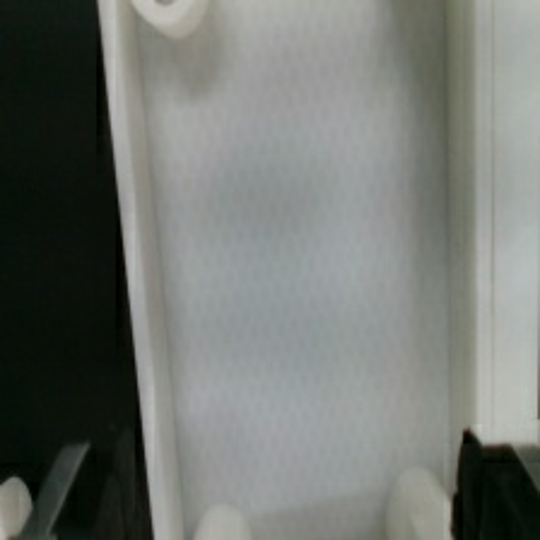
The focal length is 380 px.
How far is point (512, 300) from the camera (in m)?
0.161
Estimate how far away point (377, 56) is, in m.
0.175
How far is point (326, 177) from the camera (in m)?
0.180
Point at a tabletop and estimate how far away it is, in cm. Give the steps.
Location: (290, 242)
Edge pixels: (164, 272), (446, 267)
Apparent size = sqrt((446 - 164)^2 + (272 - 267)^2) = 282 px
True size ≈ 13.7 cm
Depth = focal length * true size / apparent size = 380 * 13.7 / 282 = 18.5 cm
